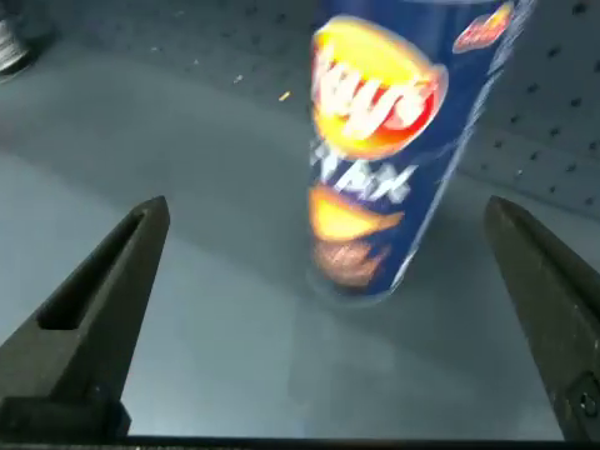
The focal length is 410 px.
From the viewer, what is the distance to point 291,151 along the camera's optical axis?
0.356m

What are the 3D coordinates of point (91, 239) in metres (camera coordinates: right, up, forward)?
(-0.155, -0.011, 0.305)

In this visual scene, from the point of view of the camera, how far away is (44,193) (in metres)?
0.331

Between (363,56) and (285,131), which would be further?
(285,131)

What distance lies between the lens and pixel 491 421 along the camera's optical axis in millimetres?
235

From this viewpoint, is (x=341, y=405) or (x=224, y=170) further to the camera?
(x=224, y=170)

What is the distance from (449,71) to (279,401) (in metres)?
0.198

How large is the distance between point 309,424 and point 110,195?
0.751ft

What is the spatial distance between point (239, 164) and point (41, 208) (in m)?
0.159

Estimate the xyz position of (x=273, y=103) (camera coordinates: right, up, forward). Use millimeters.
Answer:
(-25, 113, 385)

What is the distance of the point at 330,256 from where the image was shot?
227 millimetres

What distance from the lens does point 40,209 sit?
1.054ft

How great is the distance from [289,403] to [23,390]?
0.636 ft

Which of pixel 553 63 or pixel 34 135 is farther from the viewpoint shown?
pixel 34 135

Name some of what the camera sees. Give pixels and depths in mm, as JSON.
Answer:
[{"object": "blue can", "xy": [386, 149], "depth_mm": 146}]

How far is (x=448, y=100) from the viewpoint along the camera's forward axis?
0.419ft

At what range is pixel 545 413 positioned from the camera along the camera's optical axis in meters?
0.239

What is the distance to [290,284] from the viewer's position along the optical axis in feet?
0.930
